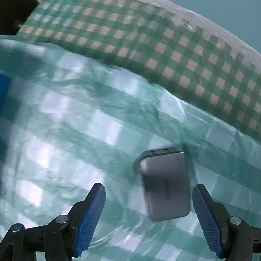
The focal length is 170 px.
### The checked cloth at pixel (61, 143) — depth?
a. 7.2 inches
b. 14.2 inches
a.

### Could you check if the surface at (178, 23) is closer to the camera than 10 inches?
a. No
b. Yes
a.

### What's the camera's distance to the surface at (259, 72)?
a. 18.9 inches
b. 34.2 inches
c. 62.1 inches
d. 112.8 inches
a.

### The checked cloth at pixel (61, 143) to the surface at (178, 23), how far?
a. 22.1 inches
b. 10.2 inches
a.

